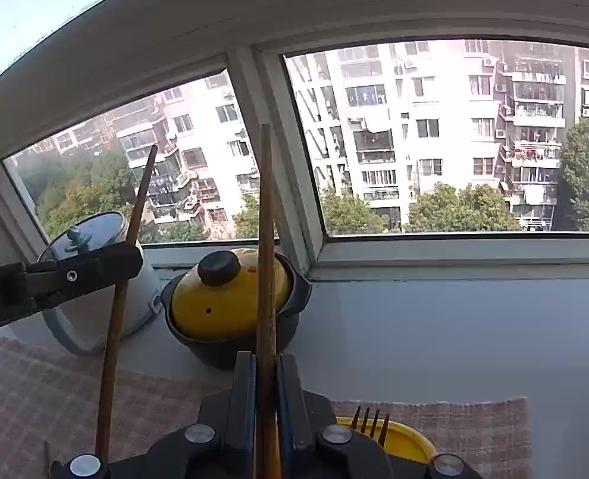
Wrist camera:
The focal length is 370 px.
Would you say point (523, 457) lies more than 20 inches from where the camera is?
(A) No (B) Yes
(A)
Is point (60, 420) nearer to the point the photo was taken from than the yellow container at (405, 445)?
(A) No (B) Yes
(A)
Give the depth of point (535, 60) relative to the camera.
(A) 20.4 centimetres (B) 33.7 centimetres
(B)
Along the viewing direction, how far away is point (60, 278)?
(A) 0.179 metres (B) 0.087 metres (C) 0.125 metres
(C)
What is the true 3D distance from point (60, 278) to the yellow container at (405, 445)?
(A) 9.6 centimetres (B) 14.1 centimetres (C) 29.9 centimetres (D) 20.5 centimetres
(D)
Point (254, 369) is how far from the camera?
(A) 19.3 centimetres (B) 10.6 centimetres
(B)
